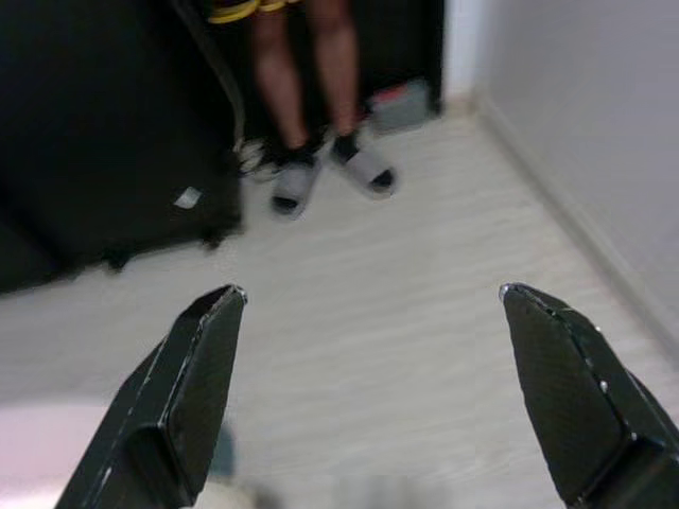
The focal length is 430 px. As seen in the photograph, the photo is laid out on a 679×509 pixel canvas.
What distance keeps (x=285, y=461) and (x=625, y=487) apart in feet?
2.847

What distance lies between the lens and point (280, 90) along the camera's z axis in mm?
1059

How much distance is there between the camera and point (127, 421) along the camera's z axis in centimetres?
6.7

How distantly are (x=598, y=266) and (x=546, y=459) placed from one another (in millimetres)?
1011

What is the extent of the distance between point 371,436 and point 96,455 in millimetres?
844

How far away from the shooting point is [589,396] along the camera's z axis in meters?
0.074

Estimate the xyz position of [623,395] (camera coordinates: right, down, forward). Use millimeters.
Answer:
(44, 21, 69)

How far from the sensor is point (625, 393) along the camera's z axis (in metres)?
0.069

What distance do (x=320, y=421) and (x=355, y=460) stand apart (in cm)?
10.1

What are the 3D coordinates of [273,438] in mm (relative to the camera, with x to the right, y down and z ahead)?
(-141, 357, 869)

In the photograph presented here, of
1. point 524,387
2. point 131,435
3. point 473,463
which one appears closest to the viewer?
point 131,435

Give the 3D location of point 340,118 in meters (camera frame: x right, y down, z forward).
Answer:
(-0.010, -0.387, 1.177)

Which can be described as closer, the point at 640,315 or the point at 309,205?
the point at 640,315

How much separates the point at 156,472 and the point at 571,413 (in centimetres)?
7.2

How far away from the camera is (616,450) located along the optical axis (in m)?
0.067

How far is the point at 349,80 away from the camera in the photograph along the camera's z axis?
1.090m

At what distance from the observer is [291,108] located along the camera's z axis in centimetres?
110.8

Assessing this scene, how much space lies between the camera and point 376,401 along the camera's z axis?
34.38 inches

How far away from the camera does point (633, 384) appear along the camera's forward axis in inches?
2.78

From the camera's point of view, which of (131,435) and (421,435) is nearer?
(131,435)

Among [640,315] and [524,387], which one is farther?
[640,315]

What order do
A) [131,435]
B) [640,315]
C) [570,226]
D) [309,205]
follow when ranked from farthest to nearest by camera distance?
[309,205]
[570,226]
[640,315]
[131,435]
